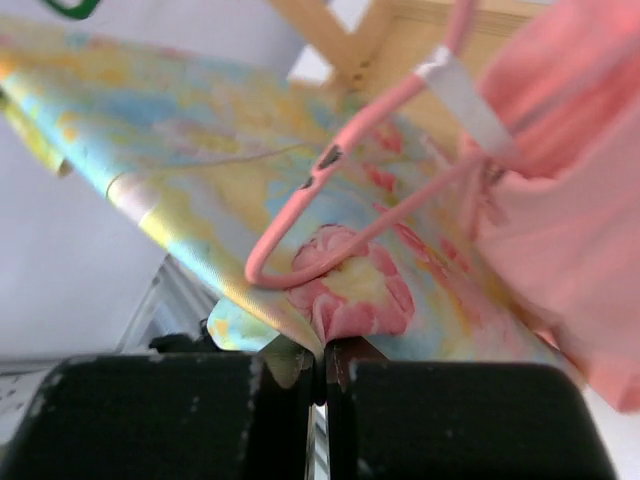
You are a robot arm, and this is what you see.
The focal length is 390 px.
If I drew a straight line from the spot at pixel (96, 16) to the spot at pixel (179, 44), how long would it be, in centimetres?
The distance of the spot at pixel (96, 16) from the spot at pixel (179, 44) is about 12.2 centimetres.

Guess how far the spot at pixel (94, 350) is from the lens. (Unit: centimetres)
The spot at pixel (94, 350) has a depth from the camera of 85.8 centimetres.

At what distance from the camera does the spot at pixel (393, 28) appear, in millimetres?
The camera sees the spot at pixel (393, 28) at a depth of 581 millimetres.

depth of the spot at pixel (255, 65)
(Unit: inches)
In camera coordinates, the spot at pixel (255, 65) has a depth of 29.1 inches.

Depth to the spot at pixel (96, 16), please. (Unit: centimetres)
The z-distance from the camera to the spot at pixel (96, 16) is 54.1 centimetres.

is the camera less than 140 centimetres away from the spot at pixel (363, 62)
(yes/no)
yes

